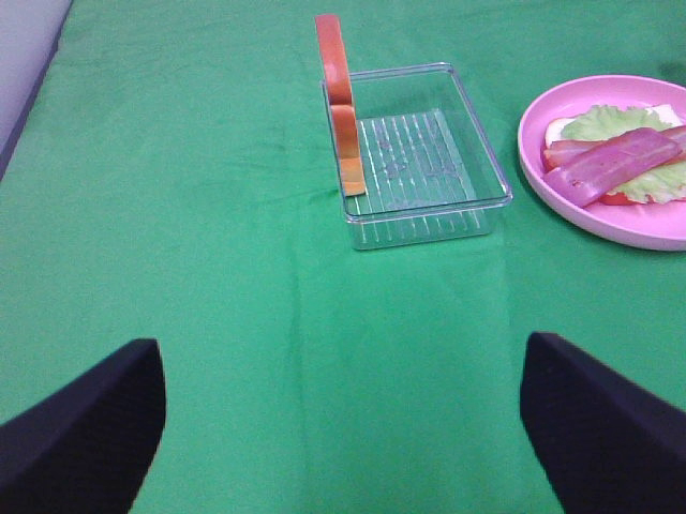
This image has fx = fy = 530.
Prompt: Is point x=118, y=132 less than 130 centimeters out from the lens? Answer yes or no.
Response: yes

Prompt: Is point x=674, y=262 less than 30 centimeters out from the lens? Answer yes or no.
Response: no

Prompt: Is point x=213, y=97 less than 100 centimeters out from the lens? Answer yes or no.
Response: yes

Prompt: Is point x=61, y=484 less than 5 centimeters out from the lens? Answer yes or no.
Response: no

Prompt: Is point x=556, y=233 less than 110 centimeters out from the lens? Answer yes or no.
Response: yes

